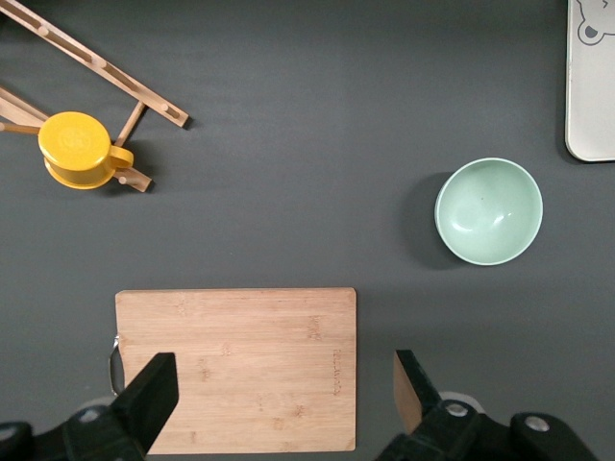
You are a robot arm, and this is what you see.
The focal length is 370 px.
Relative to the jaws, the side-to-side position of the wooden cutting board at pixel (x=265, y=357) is 5.3 centimeters to the left.
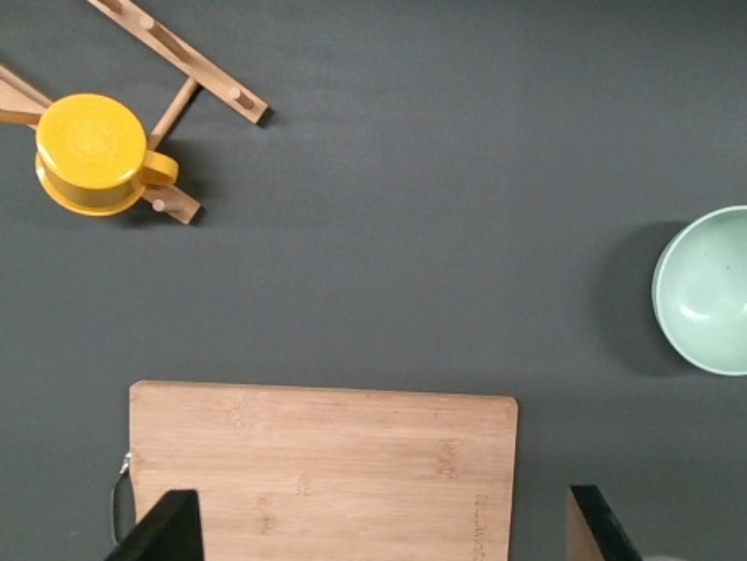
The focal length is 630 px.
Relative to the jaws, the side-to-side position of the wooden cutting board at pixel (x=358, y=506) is 4.9 centimeters to the left.
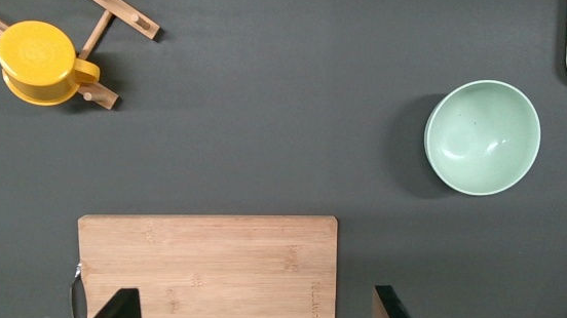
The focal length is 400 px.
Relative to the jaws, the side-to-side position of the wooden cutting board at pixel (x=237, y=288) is 5.0 centimeters to the left.
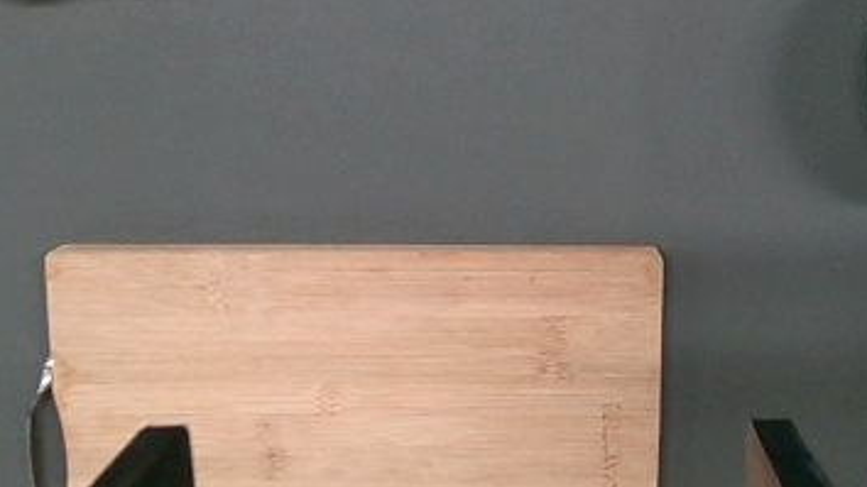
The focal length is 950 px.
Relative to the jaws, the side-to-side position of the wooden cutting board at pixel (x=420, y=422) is 5.3 centimeters to the left.
